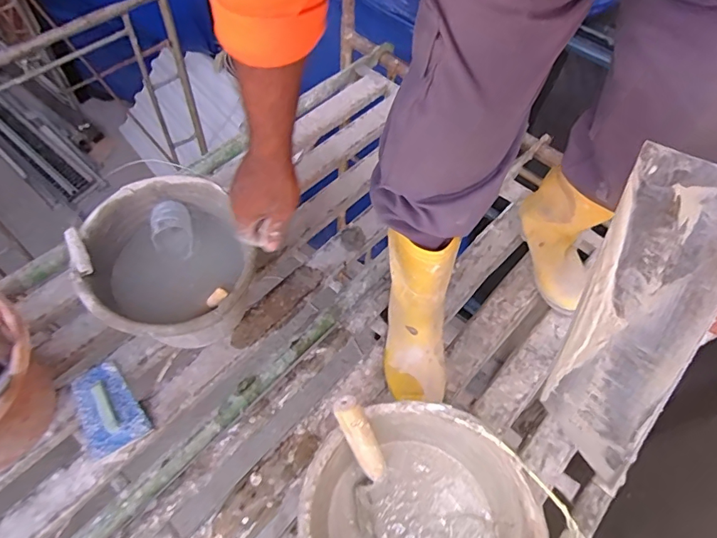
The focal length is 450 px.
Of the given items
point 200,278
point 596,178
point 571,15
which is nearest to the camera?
point 571,15

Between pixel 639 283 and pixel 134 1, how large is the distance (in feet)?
6.822

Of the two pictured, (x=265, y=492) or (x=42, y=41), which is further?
(x=42, y=41)

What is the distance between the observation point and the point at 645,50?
0.456 meters

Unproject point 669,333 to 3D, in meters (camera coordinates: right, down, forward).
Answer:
(0.208, 0.043, 0.302)

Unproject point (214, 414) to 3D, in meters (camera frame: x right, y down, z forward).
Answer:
(-0.243, 0.244, 0.761)

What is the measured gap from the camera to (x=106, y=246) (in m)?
0.753

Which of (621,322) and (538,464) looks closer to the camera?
(621,322)

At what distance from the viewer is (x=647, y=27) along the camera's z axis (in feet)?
1.452

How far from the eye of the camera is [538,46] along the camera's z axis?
402 millimetres

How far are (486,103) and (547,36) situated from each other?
0.074 meters

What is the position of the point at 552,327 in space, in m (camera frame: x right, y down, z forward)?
(0.375, 0.112, 0.872)

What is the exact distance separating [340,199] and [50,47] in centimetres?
150.7

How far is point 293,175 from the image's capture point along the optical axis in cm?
50.6

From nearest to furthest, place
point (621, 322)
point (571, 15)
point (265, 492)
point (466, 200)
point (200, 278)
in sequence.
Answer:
point (621, 322), point (571, 15), point (466, 200), point (265, 492), point (200, 278)

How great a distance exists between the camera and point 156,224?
766 millimetres

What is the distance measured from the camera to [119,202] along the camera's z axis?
763mm

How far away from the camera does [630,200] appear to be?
32.9cm

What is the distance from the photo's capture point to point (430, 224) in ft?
1.724

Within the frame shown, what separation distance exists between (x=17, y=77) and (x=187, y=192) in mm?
1427

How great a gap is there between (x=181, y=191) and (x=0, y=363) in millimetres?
373

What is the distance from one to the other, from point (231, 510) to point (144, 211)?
1.685ft

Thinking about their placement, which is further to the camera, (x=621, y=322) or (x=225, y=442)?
(x=225, y=442)
